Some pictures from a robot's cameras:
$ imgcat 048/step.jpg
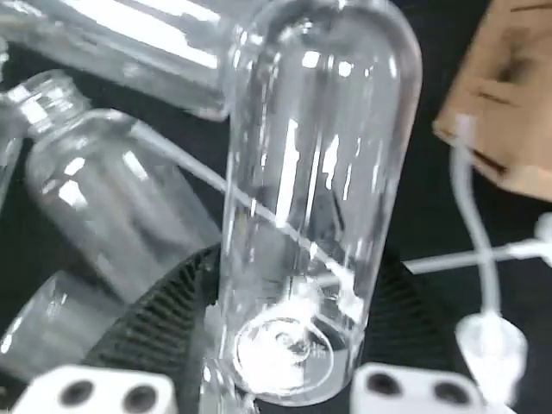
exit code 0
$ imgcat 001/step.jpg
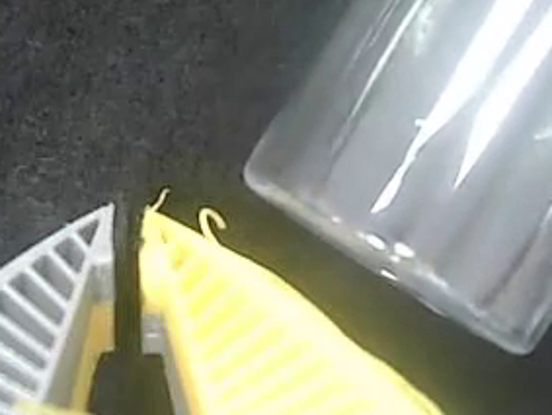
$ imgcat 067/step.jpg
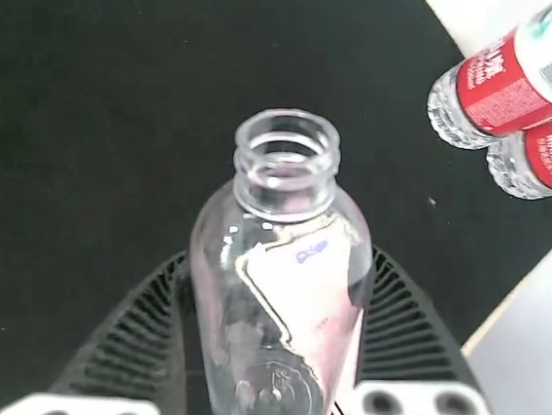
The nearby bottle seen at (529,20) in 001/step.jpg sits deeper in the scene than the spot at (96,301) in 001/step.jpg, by 25 mm.
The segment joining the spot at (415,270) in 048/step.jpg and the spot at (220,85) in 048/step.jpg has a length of 109 mm.
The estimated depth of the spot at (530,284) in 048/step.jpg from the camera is 168 mm.
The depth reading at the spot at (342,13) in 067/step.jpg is 326 mm.
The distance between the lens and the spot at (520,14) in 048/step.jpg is 104 mm.
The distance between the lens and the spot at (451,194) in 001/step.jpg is 138 mm.
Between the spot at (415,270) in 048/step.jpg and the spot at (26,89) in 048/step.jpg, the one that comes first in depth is the spot at (26,89) in 048/step.jpg.
